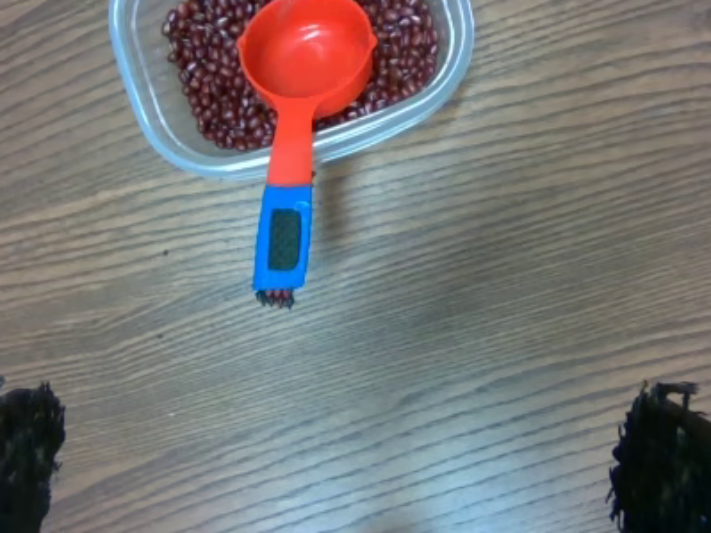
[request] Work out how much the end effector should move sideways and vertically to point at the scoop at (309, 41). A rough figure will do.
[reply] 2 cm to the left; 3 cm up
